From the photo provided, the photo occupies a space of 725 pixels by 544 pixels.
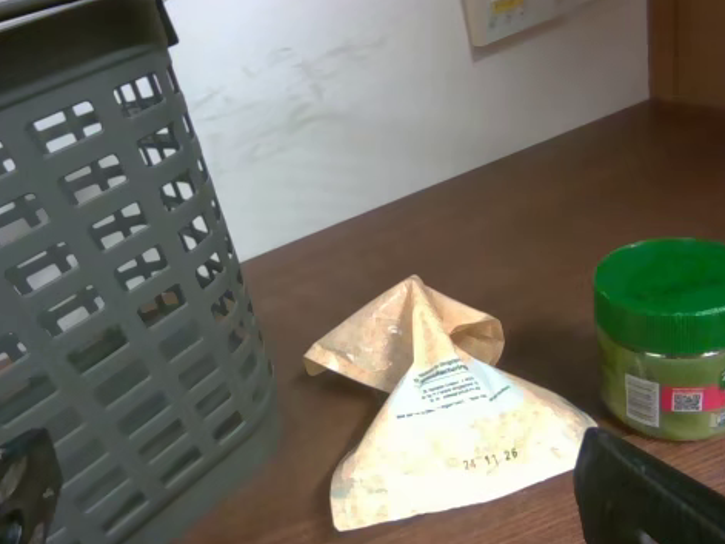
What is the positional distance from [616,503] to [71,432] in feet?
0.807

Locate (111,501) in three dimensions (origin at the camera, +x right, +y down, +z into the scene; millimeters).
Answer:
(-138, 127, 263)

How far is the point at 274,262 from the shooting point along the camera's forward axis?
1.971 feet

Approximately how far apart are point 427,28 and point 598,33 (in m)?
0.223

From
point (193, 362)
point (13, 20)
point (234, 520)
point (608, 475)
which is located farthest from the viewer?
point (234, 520)

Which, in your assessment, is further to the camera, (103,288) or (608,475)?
(103,288)

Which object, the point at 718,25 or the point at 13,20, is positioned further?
the point at 718,25

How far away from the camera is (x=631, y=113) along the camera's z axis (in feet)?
2.197

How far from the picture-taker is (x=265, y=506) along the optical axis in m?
0.304

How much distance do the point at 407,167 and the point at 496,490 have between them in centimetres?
45.8

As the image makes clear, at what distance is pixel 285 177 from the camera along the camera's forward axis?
1.969 ft

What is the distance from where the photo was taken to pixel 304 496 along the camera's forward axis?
0.303 meters

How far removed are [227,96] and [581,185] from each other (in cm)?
39.2

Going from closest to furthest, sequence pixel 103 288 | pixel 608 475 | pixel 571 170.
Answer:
1. pixel 608 475
2. pixel 103 288
3. pixel 571 170

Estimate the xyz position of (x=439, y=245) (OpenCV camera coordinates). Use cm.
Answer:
(7.7, -2.7, 51.8)

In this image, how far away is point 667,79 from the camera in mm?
665

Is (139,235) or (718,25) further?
(718,25)

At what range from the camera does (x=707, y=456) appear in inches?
10.24

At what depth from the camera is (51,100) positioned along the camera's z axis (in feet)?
0.610

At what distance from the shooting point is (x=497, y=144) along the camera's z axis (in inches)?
25.90

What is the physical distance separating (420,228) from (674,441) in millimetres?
337

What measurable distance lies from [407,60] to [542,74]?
0.588 feet

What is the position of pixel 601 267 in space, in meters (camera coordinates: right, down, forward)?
(0.124, -0.002, 0.272)
